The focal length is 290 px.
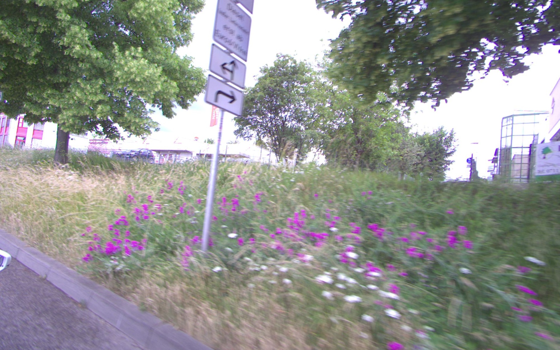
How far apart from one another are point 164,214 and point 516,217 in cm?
612

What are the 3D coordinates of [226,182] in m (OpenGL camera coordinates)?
(-1.37, 0.00, -7.19)

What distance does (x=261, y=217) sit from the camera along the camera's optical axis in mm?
4282

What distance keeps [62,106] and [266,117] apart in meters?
7.39

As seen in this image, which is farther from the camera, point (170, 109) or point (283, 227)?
point (170, 109)

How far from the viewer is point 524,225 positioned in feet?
14.3

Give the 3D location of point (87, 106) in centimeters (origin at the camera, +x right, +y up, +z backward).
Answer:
(-563, 212, -833)

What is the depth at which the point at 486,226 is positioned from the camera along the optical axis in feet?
14.9

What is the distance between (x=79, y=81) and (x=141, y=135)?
2.09 metres

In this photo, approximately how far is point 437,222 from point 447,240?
3.11ft

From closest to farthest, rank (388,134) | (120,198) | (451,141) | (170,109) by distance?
(120,198) → (170,109) → (388,134) → (451,141)

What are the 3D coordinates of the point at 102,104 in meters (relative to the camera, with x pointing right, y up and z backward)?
(-5.16, 2.19, -8.31)

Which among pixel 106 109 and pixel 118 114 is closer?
pixel 106 109

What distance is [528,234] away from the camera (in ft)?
12.6

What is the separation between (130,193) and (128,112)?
202 inches

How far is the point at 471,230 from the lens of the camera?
4.45 m

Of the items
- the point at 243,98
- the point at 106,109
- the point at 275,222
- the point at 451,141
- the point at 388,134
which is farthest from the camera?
the point at 451,141

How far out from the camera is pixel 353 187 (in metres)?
6.14

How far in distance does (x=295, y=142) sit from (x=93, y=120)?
777 centimetres

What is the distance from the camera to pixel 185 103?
14.1 m

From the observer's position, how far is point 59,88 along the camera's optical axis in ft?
34.6

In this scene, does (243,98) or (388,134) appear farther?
(388,134)

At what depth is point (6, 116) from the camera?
1196 centimetres
